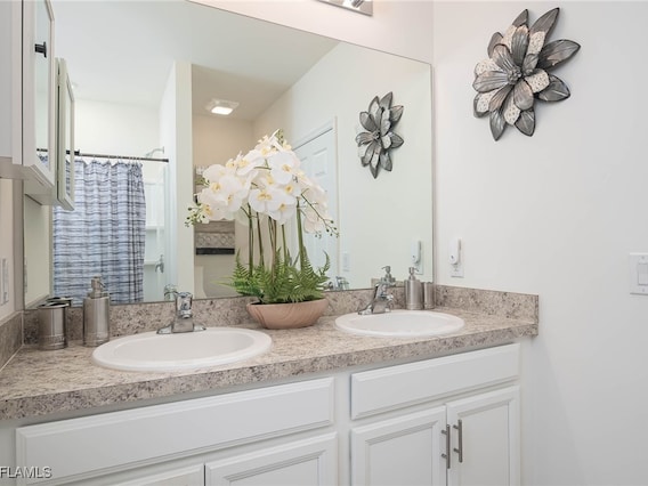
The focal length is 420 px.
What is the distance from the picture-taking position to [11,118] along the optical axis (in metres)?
0.76

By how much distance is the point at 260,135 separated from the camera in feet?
5.07

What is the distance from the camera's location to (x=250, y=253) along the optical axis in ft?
4.96

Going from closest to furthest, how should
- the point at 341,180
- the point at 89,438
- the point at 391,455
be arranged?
the point at 89,438, the point at 391,455, the point at 341,180

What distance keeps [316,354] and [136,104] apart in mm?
982

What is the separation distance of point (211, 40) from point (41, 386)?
121cm

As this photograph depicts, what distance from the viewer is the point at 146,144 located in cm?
138

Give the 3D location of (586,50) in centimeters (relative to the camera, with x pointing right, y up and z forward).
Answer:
(81, 59, 127)

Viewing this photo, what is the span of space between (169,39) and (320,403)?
1276 millimetres

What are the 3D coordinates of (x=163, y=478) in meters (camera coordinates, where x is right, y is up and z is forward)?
(-0.33, -0.49, 0.89)

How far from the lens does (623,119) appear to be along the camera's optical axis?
118 centimetres

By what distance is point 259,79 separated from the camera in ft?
5.20

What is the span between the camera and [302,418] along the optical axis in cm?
102

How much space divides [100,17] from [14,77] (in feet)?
2.38

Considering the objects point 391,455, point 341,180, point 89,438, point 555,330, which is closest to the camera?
point 89,438

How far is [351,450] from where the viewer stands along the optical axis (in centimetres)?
109

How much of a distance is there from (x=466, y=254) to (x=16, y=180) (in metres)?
1.55

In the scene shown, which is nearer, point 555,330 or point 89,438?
point 89,438

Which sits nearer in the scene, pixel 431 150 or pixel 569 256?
pixel 569 256

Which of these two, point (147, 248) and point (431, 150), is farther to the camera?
point (431, 150)

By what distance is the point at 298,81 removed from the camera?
1.65m

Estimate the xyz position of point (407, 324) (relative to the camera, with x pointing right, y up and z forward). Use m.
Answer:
(0.33, -0.32, 1.64)

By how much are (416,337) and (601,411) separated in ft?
2.04
